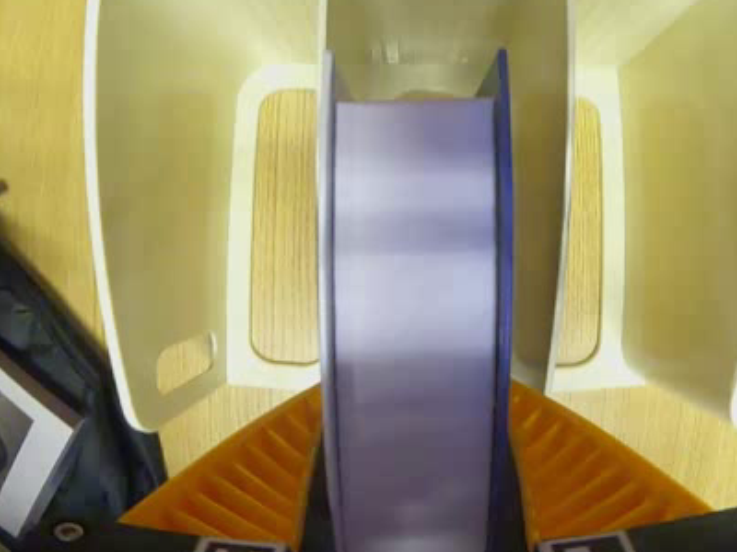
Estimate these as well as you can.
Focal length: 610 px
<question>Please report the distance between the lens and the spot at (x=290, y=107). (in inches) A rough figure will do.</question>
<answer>13 in</answer>
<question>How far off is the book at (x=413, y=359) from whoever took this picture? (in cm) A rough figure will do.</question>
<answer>11 cm</answer>
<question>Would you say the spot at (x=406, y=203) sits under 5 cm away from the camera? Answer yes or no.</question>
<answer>No</answer>
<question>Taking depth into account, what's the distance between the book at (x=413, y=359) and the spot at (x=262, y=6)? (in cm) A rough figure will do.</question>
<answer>22 cm</answer>
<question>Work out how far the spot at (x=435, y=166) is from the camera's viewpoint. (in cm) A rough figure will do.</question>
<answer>11 cm</answer>
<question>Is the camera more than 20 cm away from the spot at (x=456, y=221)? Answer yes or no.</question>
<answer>No</answer>
